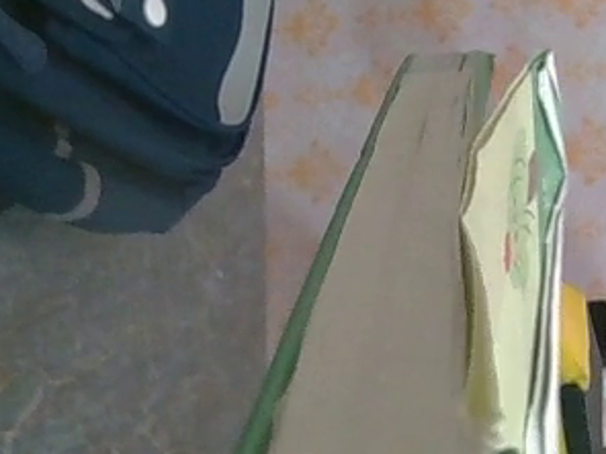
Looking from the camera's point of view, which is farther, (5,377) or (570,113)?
(570,113)

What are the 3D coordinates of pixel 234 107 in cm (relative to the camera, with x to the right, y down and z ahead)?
(-3.7, -6.5, 45.5)

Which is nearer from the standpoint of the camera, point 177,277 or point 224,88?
point 224,88

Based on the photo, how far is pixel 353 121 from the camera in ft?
2.444

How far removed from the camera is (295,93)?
76.6cm

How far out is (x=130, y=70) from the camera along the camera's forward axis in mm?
369

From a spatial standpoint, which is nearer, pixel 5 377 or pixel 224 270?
pixel 5 377

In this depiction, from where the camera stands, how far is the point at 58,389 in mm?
415

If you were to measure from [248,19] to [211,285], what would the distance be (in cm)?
21.1

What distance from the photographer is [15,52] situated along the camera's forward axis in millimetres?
303

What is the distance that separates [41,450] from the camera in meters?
0.396

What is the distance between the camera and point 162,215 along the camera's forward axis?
1.384 ft

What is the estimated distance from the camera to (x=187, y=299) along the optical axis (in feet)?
1.834

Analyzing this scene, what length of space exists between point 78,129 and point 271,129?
16.57 inches

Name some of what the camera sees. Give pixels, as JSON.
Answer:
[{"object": "loose pale leaf", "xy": [527, 225]}]

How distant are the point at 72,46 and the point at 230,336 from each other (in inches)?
13.02

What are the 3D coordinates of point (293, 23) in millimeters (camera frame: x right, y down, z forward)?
(-7, -192, 779)
